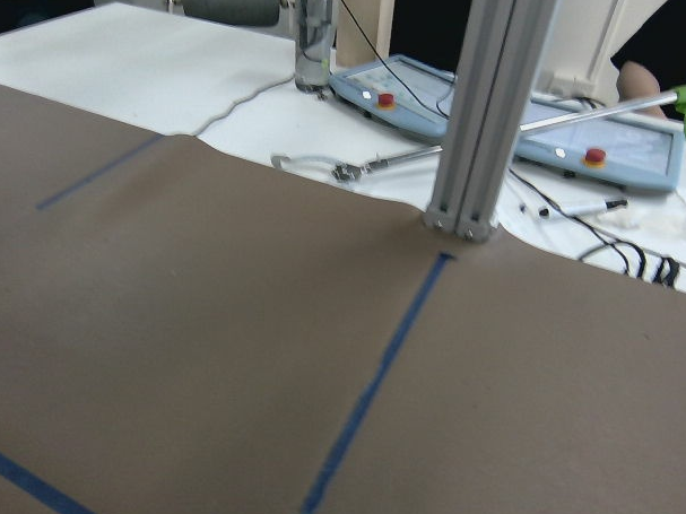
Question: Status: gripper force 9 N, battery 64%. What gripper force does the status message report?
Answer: The reported gripper force is 9 N.

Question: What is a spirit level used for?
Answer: A spirit level is used to check whether a surface is perfectly horizontal or vertical.

Question: Does the camera see point (x=418, y=153) from a shorter distance than the aluminium post at pixel (x=471, y=112)? Return a boolean.
Answer: false

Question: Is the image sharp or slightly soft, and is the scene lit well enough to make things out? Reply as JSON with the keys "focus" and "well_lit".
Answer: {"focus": "slightly soft", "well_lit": true}

Question: What's the distance from my viewpoint to point (x=592, y=493)? No need to be exact.
Answer: Looks like 337 mm.

Question: Which of these two is further from the camera: point (x=640, y=360), point (x=370, y=25)?
Answer: Point (x=370, y=25), by depth.

Question: Point (x=449, y=379) — depth? No need to be exact.
Answer: Estimated at 400 mm.

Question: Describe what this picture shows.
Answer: A table partly covered with brown material marked with strips of blue tape, with a metal post standing near its edge and light blue devices, cables and tools on the white surface behind.

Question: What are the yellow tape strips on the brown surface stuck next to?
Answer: The tape strips are blue, not yellow.

